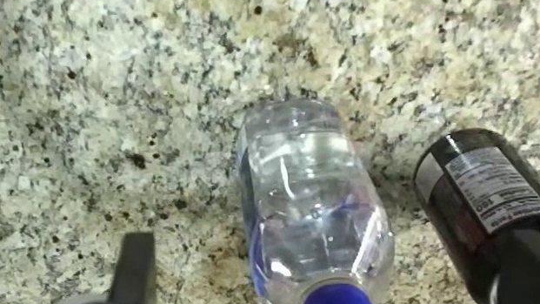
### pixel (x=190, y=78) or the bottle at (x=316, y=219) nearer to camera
the bottle at (x=316, y=219)

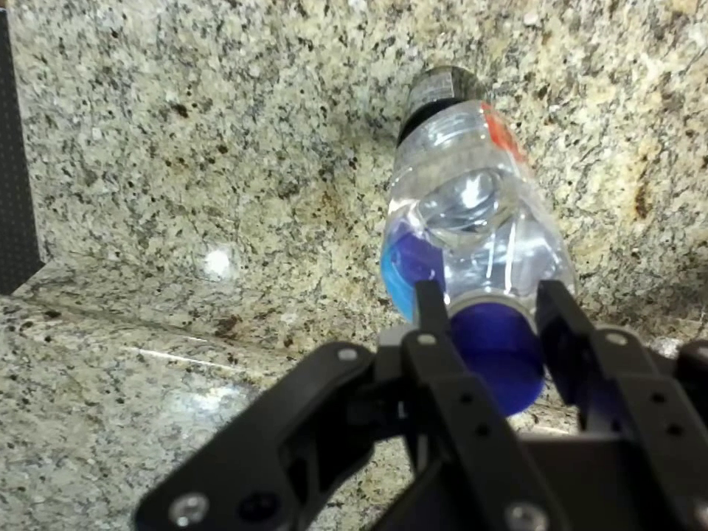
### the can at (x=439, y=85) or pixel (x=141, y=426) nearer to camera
the can at (x=439, y=85)

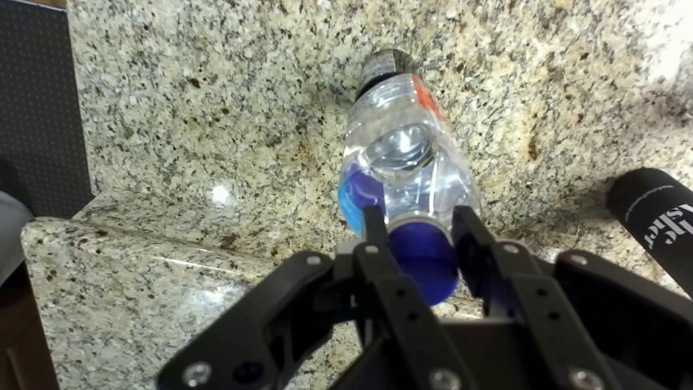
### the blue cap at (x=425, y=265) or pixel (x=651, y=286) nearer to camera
pixel (x=651, y=286)

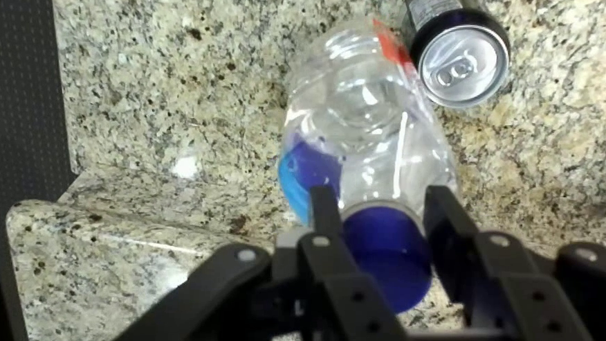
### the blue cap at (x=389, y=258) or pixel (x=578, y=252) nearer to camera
pixel (x=578, y=252)

